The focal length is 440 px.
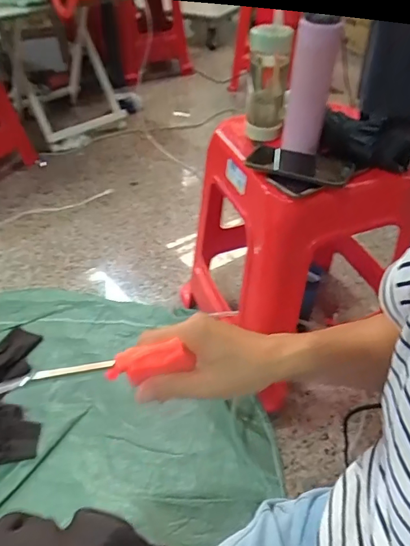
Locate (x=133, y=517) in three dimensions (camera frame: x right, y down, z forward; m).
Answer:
(-0.125, 0.427, 0.764)

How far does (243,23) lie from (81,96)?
684mm

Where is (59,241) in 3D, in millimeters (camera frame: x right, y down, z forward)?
(-430, -94, 1289)

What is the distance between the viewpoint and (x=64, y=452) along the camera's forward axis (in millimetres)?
844

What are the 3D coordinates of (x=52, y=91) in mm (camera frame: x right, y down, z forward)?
(-595, -710, 1712)

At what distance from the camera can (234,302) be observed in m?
1.14

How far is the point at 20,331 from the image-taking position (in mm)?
1024

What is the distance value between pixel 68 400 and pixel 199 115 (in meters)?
1.19

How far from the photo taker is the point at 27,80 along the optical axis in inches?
62.84

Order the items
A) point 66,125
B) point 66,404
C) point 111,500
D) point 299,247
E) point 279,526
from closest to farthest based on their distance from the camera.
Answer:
point 279,526 < point 299,247 < point 111,500 < point 66,404 < point 66,125

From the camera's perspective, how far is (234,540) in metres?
0.45

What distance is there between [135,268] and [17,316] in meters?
0.33

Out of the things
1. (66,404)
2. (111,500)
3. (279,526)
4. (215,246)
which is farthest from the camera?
(215,246)

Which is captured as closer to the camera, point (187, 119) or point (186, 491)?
point (186, 491)

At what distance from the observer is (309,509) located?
455 millimetres

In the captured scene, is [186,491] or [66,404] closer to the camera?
[186,491]

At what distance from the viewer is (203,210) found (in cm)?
86.4

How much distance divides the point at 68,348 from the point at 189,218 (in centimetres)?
55.5

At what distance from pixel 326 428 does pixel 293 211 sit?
46.6 cm

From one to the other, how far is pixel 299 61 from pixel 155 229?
81.2cm

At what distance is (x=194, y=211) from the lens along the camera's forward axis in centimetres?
135.8

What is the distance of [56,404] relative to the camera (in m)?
0.92

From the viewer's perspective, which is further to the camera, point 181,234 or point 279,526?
point 181,234
